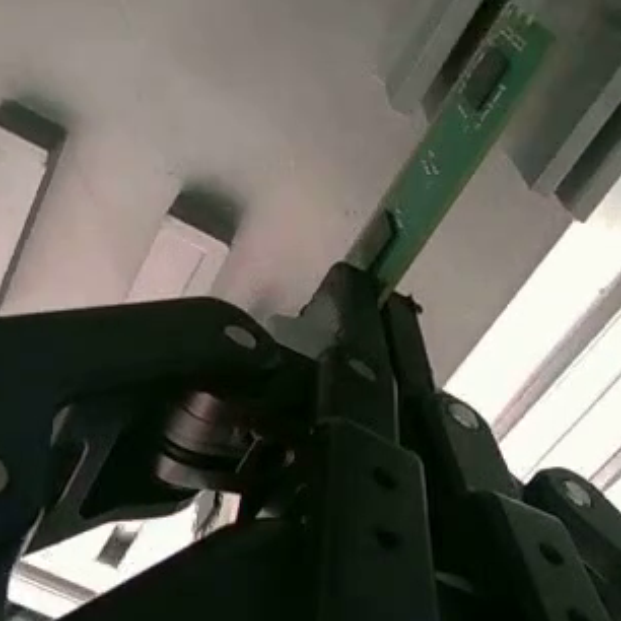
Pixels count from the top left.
Input: Estimate depth: the green board at pixel (490, 86).
(1) 15.6cm
(2) 7.8cm
(3) 31.3cm
(4) 62.7cm
Output: (1)
Input: Give me a length estimate for the green board at pixel (490, 86).
(1) 4.0cm
(2) 8.0cm
(3) 11.3cm
(4) 5.6cm
Output: (4)
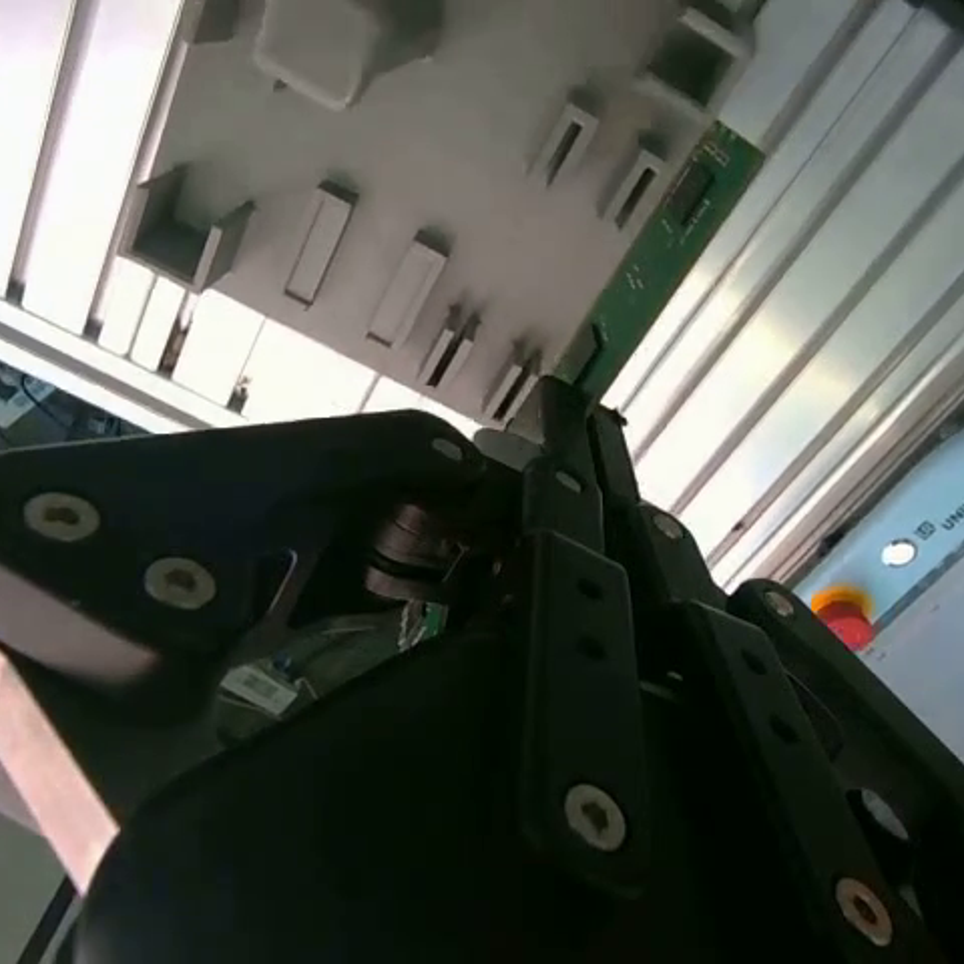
Input: Estimate depth: the green board at pixel (719, 169).
(1) 31.6cm
(2) 15.4cm
(3) 64.8cm
(4) 132.9cm
Output: (2)
